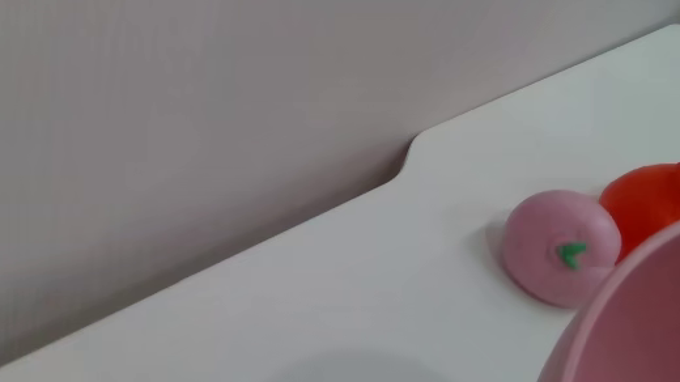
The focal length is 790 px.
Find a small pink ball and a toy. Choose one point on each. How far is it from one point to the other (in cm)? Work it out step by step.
Small pink ball: pixel (551, 220), depth ≈ 44.7 cm
Toy: pixel (653, 196), depth ≈ 47.9 cm
Gap in the image plane ≈ 7.0 cm
Depth gap = 47.9 − 44.7 = 3.2 cm
Straight-line distance = √(gap in the image plane² + depth gap²) = √(7.0² + 3.2²) = 7.7 cm
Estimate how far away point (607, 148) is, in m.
0.579
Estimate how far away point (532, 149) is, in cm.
55.5
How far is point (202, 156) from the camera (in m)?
0.385
